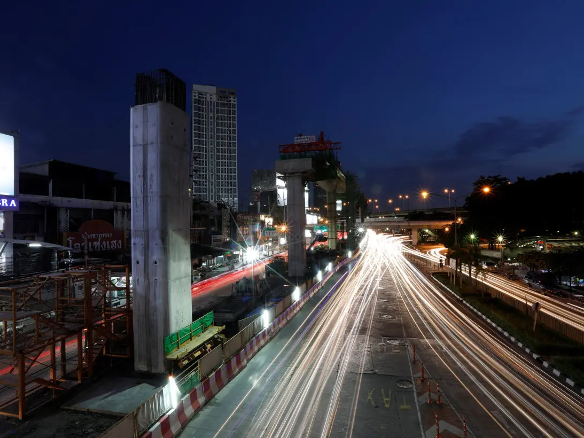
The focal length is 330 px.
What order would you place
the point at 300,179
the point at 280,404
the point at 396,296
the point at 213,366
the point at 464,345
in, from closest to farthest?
the point at 280,404
the point at 213,366
the point at 464,345
the point at 396,296
the point at 300,179

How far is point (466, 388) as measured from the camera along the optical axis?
11.6 m

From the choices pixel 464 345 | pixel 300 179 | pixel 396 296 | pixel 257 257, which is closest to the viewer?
pixel 464 345

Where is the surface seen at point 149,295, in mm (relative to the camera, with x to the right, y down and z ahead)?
(-5881, 3175, 13757)

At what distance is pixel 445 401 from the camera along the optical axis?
10.7 meters

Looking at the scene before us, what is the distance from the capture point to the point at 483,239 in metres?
75.4

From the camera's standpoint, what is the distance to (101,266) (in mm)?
15774

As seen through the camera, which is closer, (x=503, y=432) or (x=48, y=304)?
(x=503, y=432)

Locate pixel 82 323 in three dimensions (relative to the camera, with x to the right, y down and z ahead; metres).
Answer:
(-8.23, 4.14, 13.20)

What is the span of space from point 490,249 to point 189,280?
65.9m

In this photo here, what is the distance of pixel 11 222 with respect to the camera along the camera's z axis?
26.6m

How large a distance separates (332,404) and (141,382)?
7.59 metres

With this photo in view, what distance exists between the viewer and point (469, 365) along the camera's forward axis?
13718mm

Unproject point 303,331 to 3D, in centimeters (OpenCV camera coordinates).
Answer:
(67, 650, 1878)

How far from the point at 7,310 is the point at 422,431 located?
1513 centimetres

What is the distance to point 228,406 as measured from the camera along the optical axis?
35.4ft

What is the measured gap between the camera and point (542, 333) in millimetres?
17242

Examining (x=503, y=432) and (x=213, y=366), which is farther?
(x=213, y=366)

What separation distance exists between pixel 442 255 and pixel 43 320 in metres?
66.0

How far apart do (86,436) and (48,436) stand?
3.77 feet

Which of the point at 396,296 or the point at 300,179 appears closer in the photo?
the point at 396,296

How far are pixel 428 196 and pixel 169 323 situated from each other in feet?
93.9

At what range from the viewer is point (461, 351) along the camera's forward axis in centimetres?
1539
